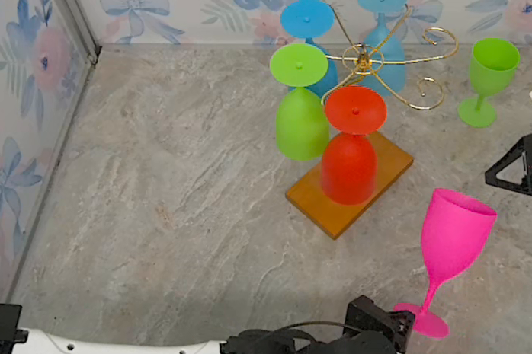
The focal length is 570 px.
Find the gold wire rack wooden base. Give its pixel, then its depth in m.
(372, 56), 0.783 m
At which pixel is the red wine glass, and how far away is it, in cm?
(351, 113), 69.3 cm
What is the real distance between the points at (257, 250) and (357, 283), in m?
0.172
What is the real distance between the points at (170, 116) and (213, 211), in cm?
23.7
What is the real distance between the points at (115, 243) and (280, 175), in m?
0.300
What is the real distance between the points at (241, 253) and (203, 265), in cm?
6.5
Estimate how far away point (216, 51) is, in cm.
122.8
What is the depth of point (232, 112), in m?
1.133
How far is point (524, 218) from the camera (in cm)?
98.3
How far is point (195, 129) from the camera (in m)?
1.103
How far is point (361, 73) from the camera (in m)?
0.790
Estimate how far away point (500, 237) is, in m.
0.963
